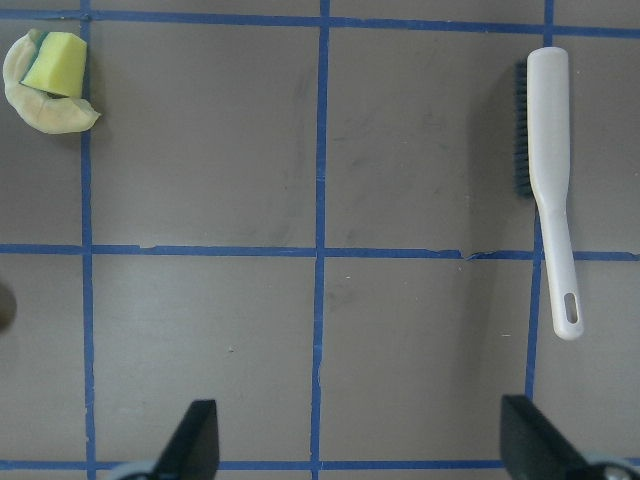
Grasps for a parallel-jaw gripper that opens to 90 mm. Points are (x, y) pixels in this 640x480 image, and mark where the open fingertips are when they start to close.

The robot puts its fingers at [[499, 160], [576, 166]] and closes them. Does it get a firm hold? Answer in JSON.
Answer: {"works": true}

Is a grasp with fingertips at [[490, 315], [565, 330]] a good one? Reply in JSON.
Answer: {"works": false, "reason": "off_balance"}

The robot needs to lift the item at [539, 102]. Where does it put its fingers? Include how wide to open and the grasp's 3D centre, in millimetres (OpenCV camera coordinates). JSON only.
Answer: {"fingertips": [[502, 183], [574, 195]], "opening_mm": 77, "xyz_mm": [216, -48, 470]}

